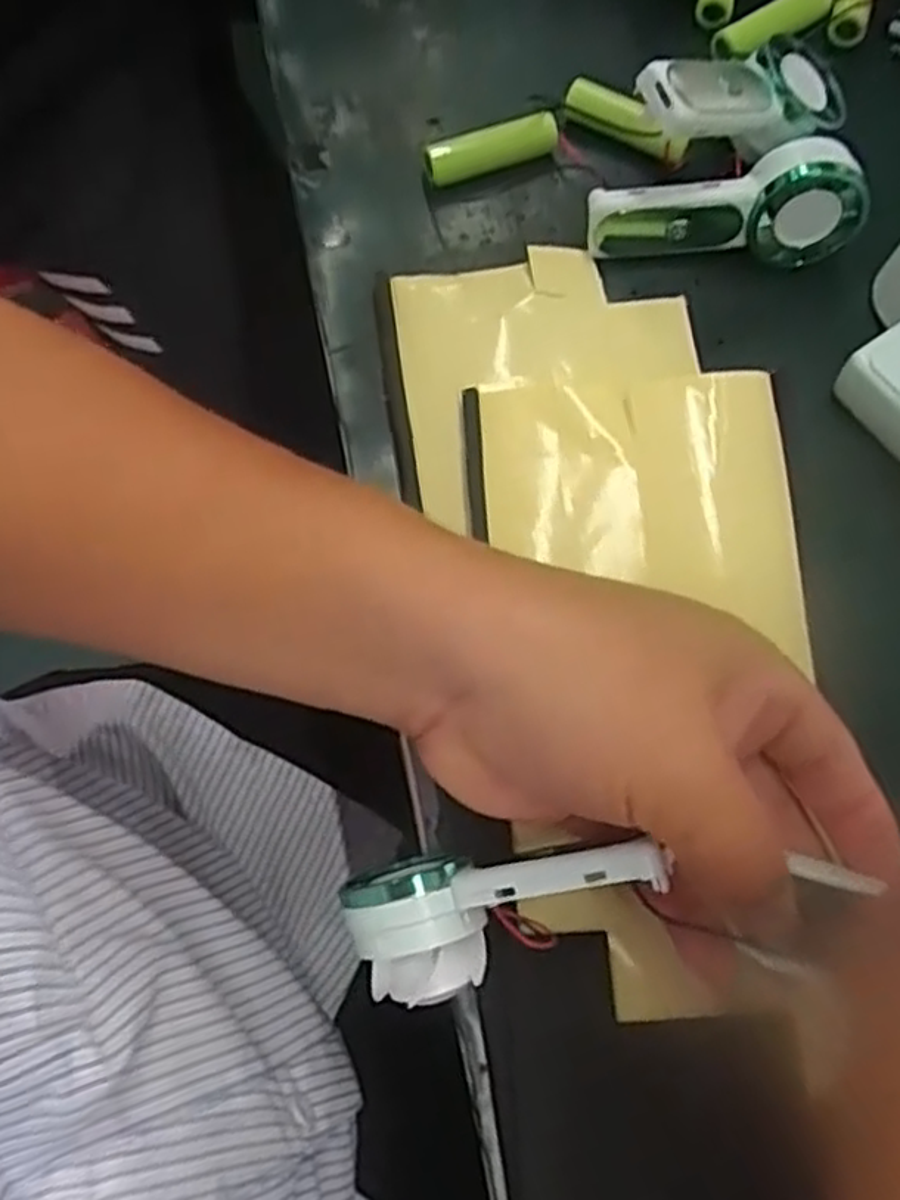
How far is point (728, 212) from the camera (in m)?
0.328
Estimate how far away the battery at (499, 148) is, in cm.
35.5
